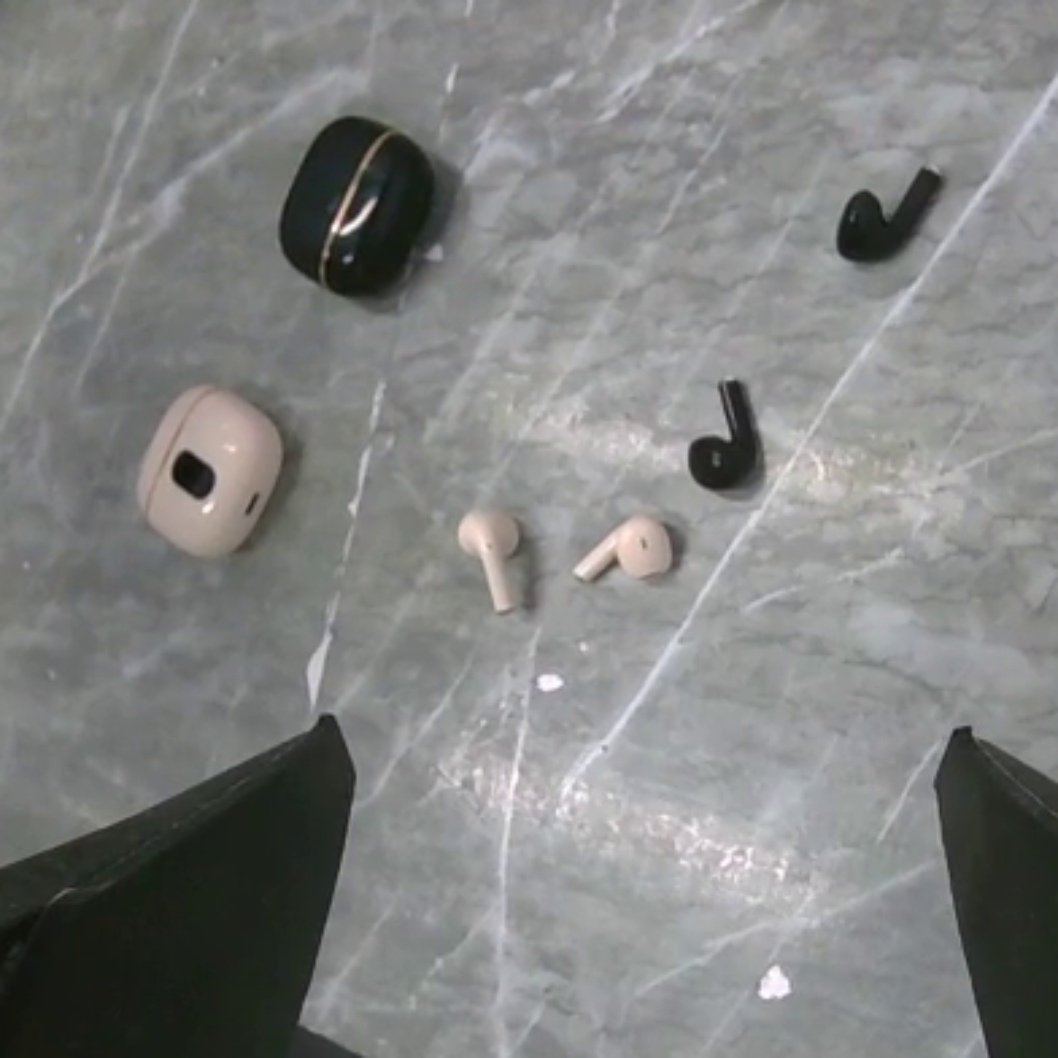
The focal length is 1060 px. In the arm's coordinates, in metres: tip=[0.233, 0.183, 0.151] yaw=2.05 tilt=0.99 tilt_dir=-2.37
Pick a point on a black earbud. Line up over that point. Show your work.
Black earbud: pixel (870, 236)
Going straight down, the gripper lands at: (883, 726)
Gap right in the image ≈ 0.000 m
Gap up in the image ≈ 0.126 m
Image right, in the arm's axes = (cos(yaw), sin(yaw)) = (cos(2.05), sin(2.05)) = (-0.461, 0.887)
Image up, in the arm's axes = (-sin(yaw), cos(yaw)) = (-0.887, -0.461)
Move = gap right × image right + gap up × image up = 0.000 × (-0.461, 0.887) + 0.126 × (-0.887, -0.461) = (-0.112, -0.058) m
Target = tip + move = (0.233, 0.183) + (-0.112, -0.058) = (0.121, 0.125) m
Distance to move = √((-0.112)² + (-0.058)²) = 0.126 m
Lined up to begin with (within 0.02 m)? 0.126 ≥ 0.02, so no
